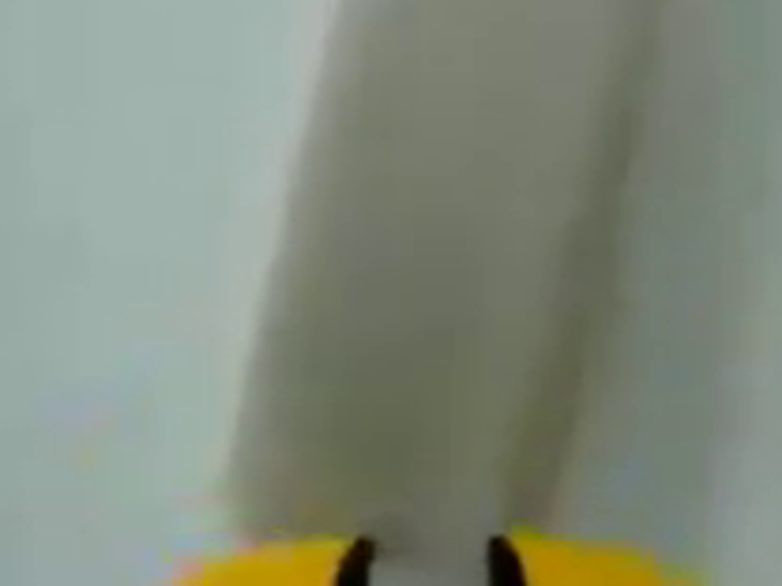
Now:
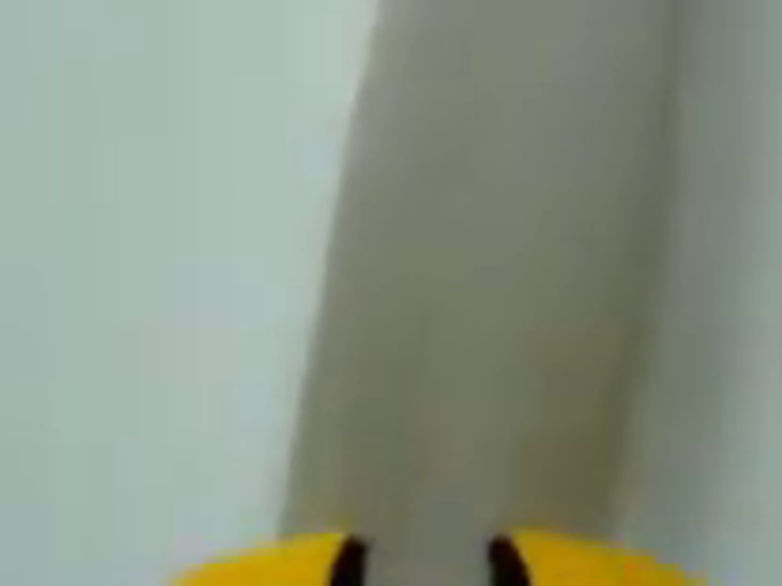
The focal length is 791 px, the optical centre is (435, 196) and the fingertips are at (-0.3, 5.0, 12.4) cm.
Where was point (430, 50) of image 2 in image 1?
[391, 24]
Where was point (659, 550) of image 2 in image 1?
[652, 545]
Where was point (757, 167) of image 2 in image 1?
[739, 151]
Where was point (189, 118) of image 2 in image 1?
[161, 93]
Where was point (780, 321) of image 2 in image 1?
[761, 308]
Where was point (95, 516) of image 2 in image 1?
[68, 497]
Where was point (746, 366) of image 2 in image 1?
[725, 352]
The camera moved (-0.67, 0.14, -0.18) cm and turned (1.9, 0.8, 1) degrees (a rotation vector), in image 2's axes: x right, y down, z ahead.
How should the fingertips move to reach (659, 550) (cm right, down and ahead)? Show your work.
Match in image 1: (652, 545)
Lens distortion: too large to triangulate
Depth ≈ 14.5 cm
Right of the camera ≈ 4.6 cm
Down from the camera ≈ 7.2 cm
From the fingertips = (right, down, depth) − fingertips = (4.6, 7.2, 14.5) − (-0.3, 5.0, 12.4) = (4.9, 2.2, 2.1) cm
Would the fingertips close on that exact spot? no
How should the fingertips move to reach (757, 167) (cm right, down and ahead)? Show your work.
Match in image 1: (739, 151)
Lens distortion: too large to triangulate
Depth ≈ 15.5 cm
Right of the camera ≈ 6.7 cm
Down from the camera ≈ -0.6 cm
From the fingertips = (right, down, depth) − fingertips = (6.7, -0.6, 15.5) − (-0.3, 5.0, 12.4) = (7.0, -5.6, 3.1) cm
Would the fingertips close on that exact spot? no
